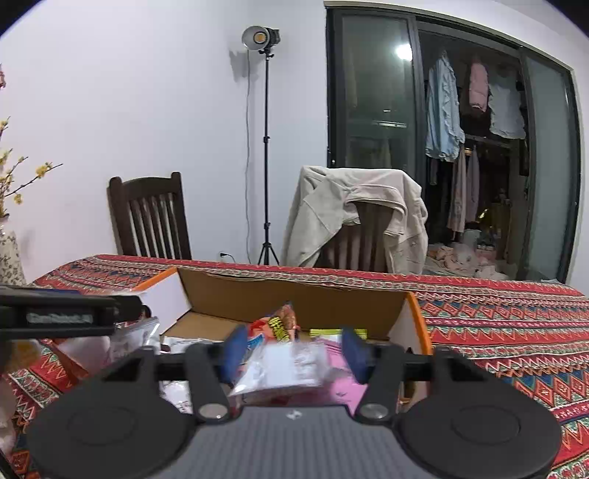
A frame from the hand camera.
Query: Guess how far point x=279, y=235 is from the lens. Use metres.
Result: 1.810 metres
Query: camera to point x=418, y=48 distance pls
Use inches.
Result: 53.1 inches
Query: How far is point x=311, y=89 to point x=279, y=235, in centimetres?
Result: 102.4 centimetres
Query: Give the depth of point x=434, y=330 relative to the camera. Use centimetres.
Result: 34.2 centimetres
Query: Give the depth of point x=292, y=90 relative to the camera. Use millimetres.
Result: 1527 millimetres
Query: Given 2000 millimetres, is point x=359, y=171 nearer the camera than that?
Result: yes
